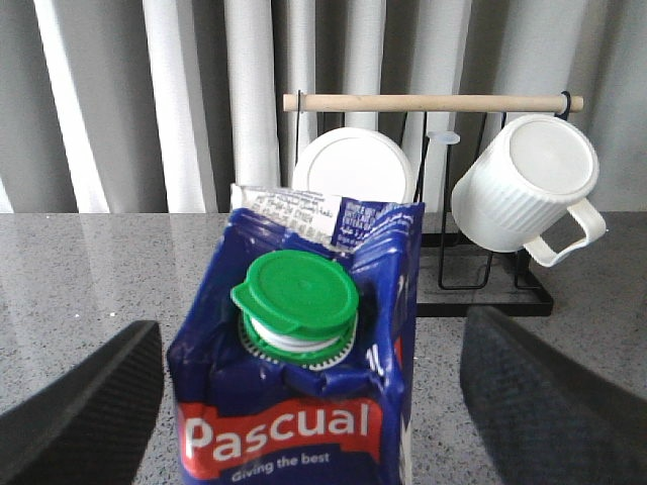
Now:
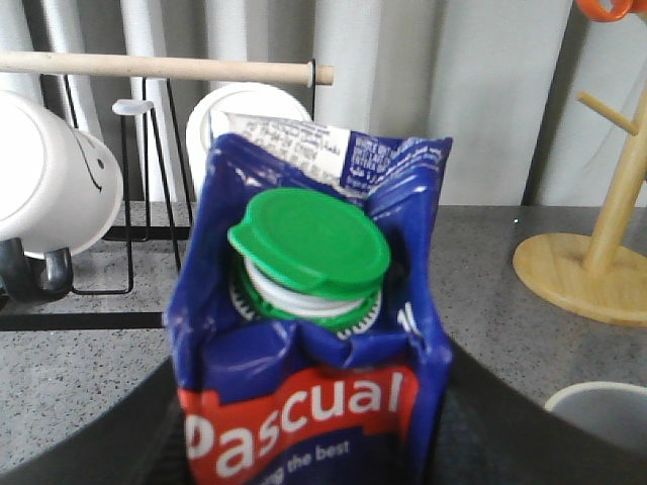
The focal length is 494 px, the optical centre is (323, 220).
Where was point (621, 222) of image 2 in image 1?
out of view
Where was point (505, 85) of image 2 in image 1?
out of view
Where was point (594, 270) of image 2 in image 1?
out of view
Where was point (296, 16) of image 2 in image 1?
[488, 50]
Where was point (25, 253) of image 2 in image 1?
hidden
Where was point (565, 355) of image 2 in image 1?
out of view
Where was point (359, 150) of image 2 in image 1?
moved
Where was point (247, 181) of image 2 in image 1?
moved
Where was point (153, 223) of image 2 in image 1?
hidden
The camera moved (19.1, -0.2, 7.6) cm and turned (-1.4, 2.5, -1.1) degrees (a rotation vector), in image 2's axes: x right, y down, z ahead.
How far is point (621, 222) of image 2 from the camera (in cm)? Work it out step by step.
In image 1: out of view, so can't triangulate
Estimated depth ~ 41.2 cm
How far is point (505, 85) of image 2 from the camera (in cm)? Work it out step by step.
In image 1: out of view, so can't triangulate
Estimated depth ~ 50.2 cm
